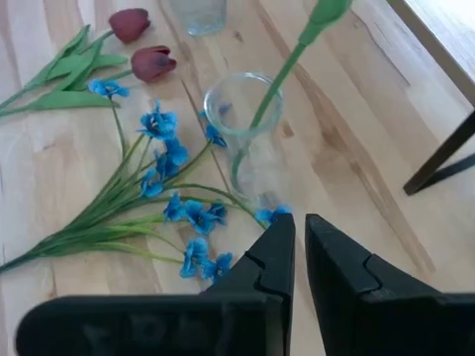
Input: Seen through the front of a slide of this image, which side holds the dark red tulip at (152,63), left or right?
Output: Left.
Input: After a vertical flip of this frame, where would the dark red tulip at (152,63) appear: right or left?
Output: Left.
